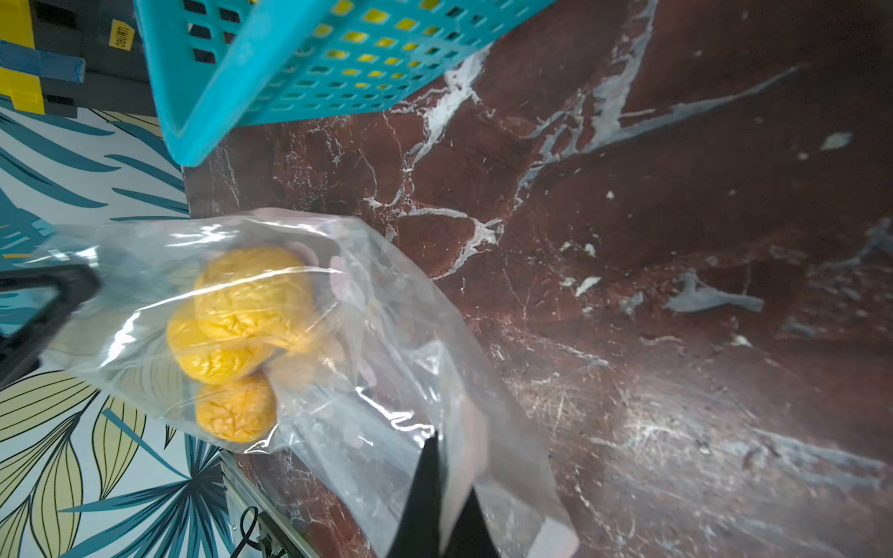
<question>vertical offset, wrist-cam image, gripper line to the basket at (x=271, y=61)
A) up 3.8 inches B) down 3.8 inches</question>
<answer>A</answer>
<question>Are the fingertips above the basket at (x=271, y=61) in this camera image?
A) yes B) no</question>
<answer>B</answer>
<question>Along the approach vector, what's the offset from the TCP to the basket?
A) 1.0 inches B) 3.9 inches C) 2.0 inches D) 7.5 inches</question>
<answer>A</answer>
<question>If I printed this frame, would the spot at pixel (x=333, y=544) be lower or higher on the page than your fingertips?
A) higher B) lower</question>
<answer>B</answer>
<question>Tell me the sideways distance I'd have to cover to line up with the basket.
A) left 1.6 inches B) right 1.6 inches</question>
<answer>A</answer>
